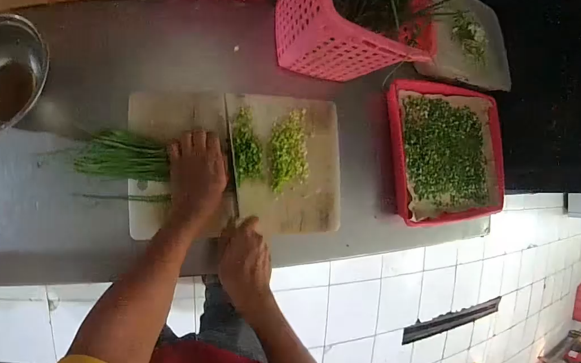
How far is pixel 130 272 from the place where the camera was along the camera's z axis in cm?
33.2

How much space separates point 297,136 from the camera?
0.58m

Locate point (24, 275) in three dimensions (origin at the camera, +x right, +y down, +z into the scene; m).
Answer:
(-0.403, 0.143, 0.403)

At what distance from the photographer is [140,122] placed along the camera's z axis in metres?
0.49

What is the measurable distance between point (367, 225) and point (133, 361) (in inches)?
19.04

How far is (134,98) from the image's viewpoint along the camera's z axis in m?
0.49

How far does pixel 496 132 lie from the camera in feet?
2.52

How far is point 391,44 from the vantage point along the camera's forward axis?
0.41m

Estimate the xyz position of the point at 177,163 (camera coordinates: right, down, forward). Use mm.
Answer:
(-159, -27, 475)

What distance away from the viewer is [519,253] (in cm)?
232.1

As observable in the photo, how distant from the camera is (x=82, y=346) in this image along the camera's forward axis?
0.844ft

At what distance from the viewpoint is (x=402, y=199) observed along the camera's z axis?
640 millimetres

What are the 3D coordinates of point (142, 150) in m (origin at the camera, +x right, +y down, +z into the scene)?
(-0.218, -0.049, 0.485)
